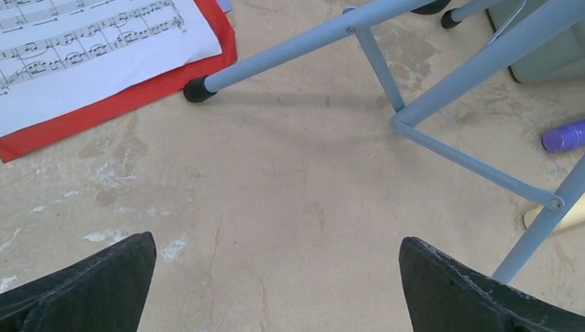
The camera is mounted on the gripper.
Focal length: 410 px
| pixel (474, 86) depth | 11.6 in |
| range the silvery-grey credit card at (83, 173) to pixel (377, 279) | No silvery-grey credit card in this image |
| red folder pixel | (125, 97) |
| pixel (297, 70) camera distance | 15.4 in |
